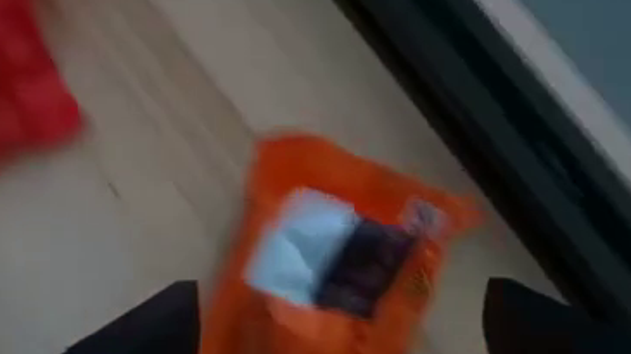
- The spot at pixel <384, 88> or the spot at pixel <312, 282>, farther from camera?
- The spot at pixel <384, 88> is the farther one.
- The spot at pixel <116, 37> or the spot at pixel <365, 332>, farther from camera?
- The spot at pixel <116, 37> is the farther one.
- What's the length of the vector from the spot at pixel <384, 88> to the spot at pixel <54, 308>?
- About 4.1in apart.
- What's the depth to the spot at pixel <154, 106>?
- I'd estimate 6.0in.
